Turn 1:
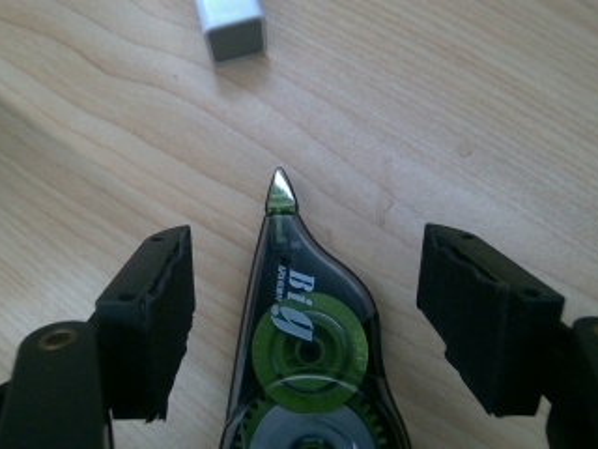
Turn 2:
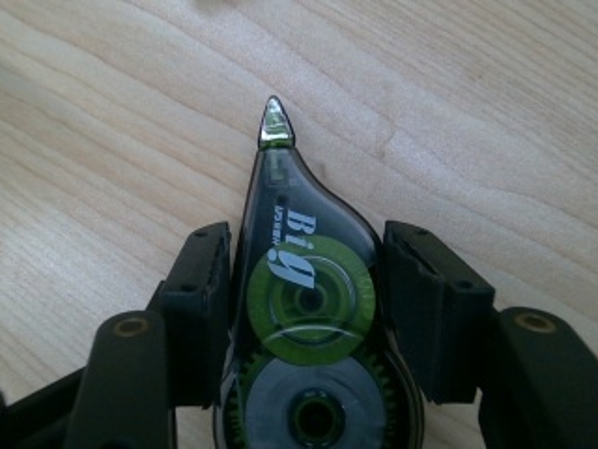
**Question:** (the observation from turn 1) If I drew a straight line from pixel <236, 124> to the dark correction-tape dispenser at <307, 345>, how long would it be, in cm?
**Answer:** 7

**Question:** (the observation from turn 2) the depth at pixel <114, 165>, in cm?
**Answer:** 11

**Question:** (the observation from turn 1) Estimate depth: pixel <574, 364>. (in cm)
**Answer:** 6

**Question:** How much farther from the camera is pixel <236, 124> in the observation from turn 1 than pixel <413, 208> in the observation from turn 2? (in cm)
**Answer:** 2

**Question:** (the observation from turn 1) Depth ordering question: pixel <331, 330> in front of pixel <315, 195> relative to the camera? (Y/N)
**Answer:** Y

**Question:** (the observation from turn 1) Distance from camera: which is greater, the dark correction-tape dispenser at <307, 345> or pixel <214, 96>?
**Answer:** pixel <214, 96>

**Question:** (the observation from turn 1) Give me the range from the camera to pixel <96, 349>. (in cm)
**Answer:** 6

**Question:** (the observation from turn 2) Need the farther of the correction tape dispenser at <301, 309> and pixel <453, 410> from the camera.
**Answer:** pixel <453, 410>

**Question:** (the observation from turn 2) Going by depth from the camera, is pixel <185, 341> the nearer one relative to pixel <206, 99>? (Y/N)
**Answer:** Y

